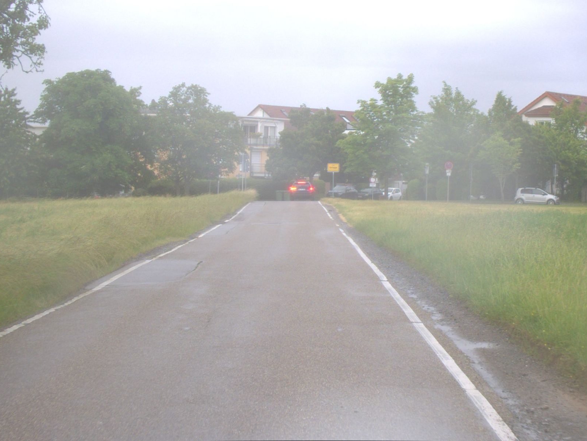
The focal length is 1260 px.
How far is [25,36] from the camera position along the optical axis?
1931cm

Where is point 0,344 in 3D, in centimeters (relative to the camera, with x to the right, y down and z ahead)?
(-279, 117, 1202)

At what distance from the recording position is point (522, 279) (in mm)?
16290

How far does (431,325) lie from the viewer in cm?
1385

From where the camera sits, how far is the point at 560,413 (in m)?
8.86

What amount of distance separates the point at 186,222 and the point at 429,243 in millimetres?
14938

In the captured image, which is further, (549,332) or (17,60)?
(17,60)

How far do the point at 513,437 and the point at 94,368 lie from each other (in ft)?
12.6

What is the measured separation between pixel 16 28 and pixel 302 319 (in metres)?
7.85

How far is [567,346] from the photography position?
11.1 m

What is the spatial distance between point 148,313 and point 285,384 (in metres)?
5.06

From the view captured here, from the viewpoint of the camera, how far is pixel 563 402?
9.30 m

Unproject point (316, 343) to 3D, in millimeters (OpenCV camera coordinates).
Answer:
(217, 1155, 11957)

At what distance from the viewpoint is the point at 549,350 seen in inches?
457

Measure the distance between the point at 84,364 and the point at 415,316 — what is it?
541 cm

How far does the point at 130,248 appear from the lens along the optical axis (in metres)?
23.7

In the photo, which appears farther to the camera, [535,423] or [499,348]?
[499,348]

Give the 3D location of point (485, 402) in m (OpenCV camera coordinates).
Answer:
(1.41, 1.33, 9.19)

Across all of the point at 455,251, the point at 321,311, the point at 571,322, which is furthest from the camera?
the point at 455,251

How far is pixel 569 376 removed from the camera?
34.0 feet

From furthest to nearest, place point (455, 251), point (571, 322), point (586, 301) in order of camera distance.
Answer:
1. point (455, 251)
2. point (586, 301)
3. point (571, 322)

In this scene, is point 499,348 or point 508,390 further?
point 499,348

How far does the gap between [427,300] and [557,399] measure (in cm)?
779
